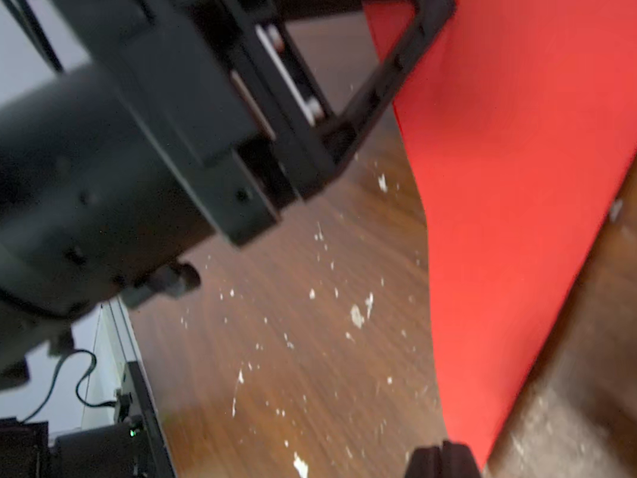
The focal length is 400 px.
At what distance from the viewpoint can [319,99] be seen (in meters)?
0.133

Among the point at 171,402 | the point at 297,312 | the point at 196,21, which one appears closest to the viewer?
the point at 196,21

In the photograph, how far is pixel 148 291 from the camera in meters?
0.154

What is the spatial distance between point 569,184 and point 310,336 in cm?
15.0

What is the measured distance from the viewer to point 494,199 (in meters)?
0.126

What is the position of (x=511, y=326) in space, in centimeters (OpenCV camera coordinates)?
(6.1, 2.6, 11.7)

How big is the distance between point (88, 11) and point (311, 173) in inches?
2.31

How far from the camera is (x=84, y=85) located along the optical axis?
12.7 cm

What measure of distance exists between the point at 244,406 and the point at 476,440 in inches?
7.20

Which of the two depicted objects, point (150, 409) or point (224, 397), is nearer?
point (224, 397)

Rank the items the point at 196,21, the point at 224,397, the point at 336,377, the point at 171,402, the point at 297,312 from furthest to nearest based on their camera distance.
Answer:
1. the point at 171,402
2. the point at 224,397
3. the point at 297,312
4. the point at 336,377
5. the point at 196,21

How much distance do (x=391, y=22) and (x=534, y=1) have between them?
51mm

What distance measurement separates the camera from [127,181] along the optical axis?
0.408 feet

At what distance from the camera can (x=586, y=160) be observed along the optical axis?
0.100m

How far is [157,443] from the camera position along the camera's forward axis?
16.10 inches

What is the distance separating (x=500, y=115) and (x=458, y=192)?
1.13 inches

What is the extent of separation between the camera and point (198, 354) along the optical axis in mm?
349

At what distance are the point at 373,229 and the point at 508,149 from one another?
0.235ft

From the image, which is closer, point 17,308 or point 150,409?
point 17,308

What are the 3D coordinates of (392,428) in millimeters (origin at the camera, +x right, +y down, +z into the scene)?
(31, 72, 161)

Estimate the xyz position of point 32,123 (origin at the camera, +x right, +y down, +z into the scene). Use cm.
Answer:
(-7.0, -2.8, 12.6)

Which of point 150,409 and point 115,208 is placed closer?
point 115,208

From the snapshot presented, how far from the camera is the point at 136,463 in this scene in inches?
16.21
